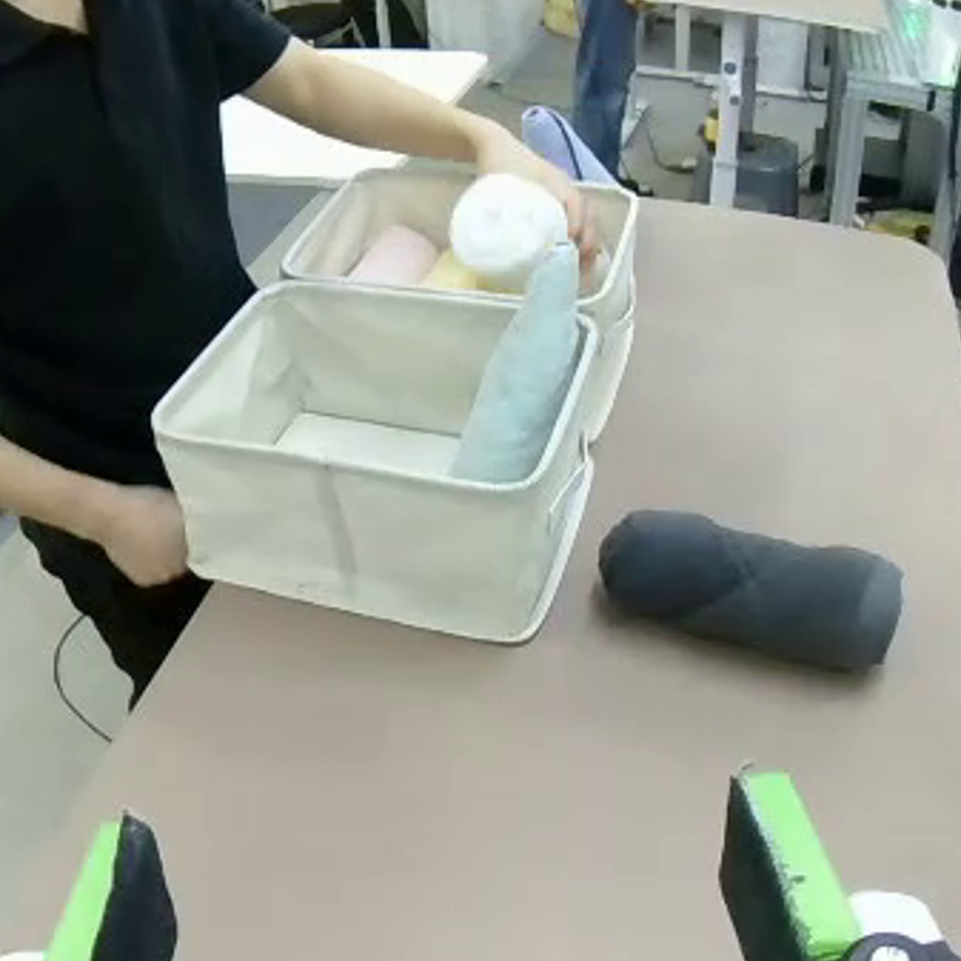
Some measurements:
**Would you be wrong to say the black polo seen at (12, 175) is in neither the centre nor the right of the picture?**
No

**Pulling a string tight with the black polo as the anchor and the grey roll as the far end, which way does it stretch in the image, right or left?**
Right

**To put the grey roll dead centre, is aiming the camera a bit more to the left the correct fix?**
No

